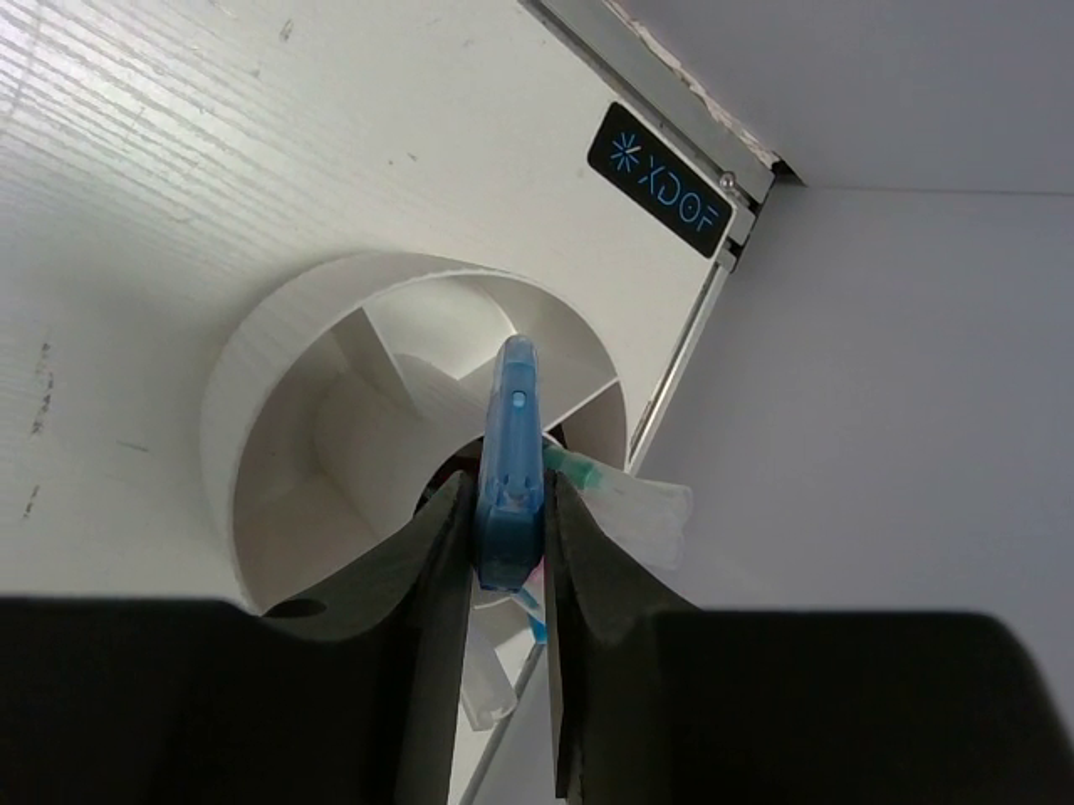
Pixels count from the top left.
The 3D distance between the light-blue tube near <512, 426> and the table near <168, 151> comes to 7 in.
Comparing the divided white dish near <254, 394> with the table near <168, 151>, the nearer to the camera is the divided white dish.
